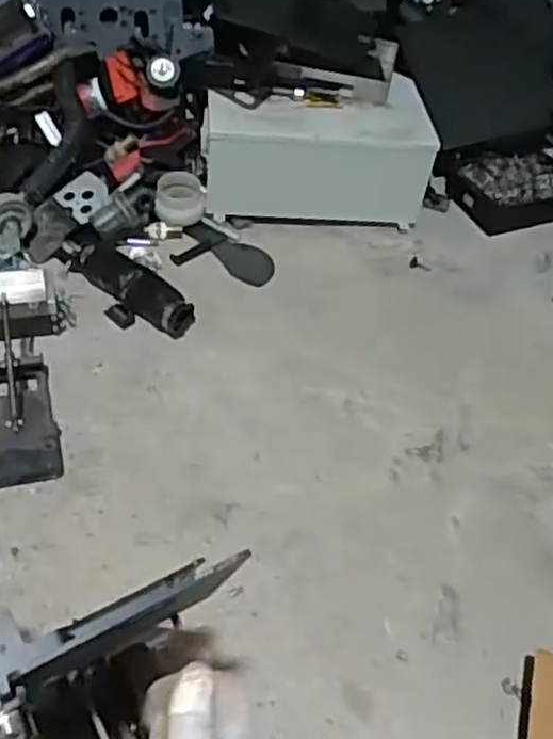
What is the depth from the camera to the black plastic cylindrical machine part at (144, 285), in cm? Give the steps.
Edges: (90, 253), (188, 329)
Actual span across the line of sight ≈ 21.2 cm
Span in pixels = √((188 - 90)² + (329 - 253)²) = 124 px
Focal length ≈ 770 px
Distance = focal length · actual span / span in pixels = 770 · 21.2 / 124 = 131.6 cm
